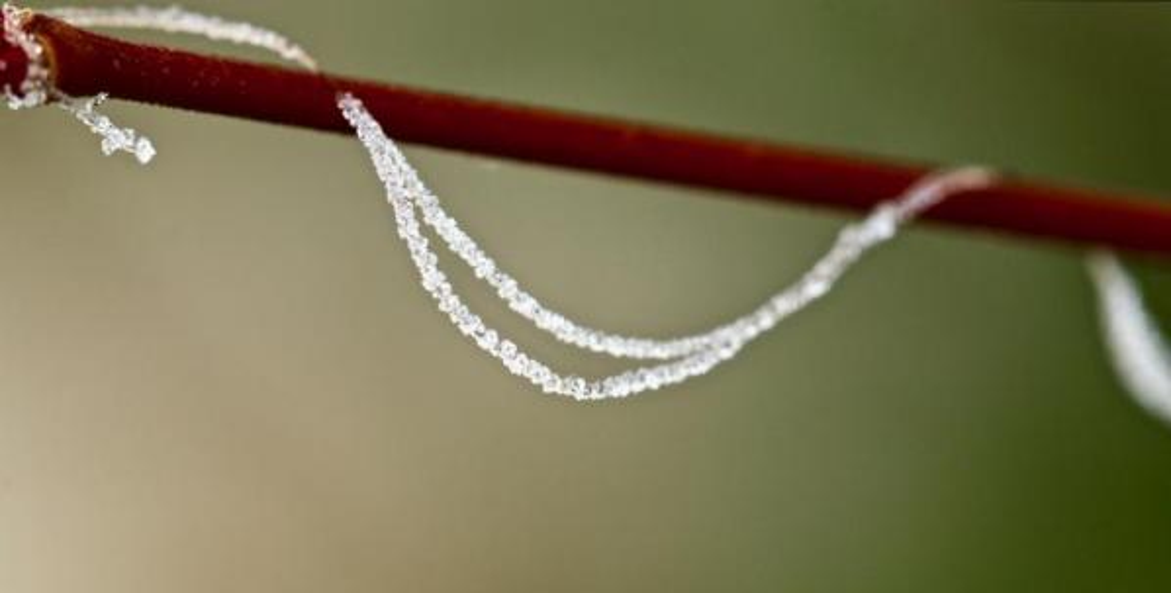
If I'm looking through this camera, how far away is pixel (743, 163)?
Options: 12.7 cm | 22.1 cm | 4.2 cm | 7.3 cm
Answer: 12.7 cm
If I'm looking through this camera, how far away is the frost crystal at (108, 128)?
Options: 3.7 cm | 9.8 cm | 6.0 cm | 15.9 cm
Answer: 15.9 cm
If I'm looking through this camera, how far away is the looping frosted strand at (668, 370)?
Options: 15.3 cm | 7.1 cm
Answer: 15.3 cm
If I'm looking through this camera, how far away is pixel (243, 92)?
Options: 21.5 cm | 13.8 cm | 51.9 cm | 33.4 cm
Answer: 13.8 cm
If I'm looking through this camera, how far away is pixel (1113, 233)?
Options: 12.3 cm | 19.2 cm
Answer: 12.3 cm
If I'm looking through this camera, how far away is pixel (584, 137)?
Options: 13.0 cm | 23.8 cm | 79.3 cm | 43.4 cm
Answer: 13.0 cm
